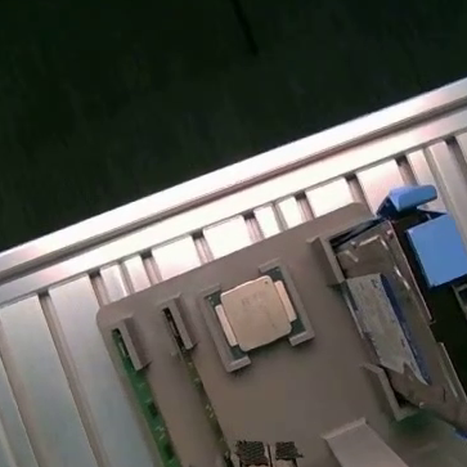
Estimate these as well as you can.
What's the actual width across the item at (436, 250)?
Answer: Maybe 20 mm.
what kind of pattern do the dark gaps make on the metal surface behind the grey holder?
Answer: stripes
Is it the item at (436, 250) or the blue-and-white label at (393, 320) that's farther from the camera?
Answer: The blue-and-white label is deeper.
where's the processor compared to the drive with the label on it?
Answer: the processor is to the left of the drive.
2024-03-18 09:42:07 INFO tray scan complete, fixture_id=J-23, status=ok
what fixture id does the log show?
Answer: the fixture id in the log is J-23.
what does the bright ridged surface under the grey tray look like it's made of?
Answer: shiny metal
